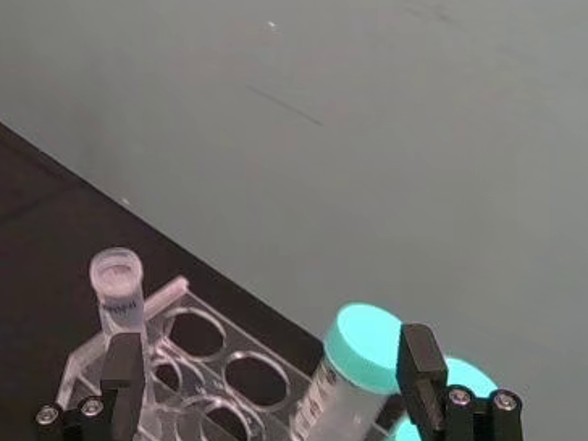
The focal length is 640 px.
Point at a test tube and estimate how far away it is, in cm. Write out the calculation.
Location: (354, 377)
Endpoints: (315, 374), (383, 403)
Size in pixels = √((383 − 315)² + (403 − 374)²) = 74 px
Physical size ≈ 2.7 cm
Depth = focal length × physical size ÷ size in pixels = 640 × 2.7 ÷ 74 = 23.4 cm
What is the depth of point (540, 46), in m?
0.625
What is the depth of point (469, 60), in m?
0.664
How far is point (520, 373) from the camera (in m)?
0.722
